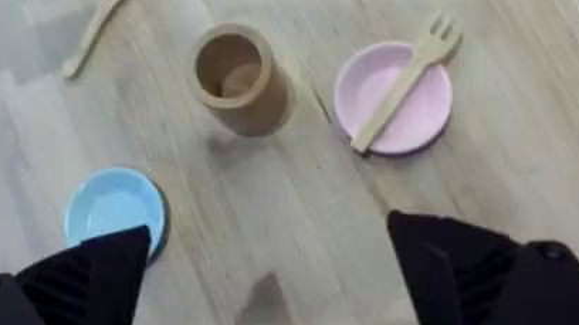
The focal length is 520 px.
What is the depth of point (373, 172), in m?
0.362
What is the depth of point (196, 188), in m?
0.386
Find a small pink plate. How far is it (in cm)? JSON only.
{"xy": [375, 65], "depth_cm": 36.9}
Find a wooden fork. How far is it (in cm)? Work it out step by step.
Position in the image: (437, 43)
Edge pixels: (365, 153), (453, 19)
Size in the image = √((453 − 365)² + (153 − 19)²) = 160 px
Real size ≈ 11.0 cm
Depth = focal length × real size / size in the image = 520 × 11.0 / 160 = 35.8 cm
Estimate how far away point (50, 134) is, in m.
0.418
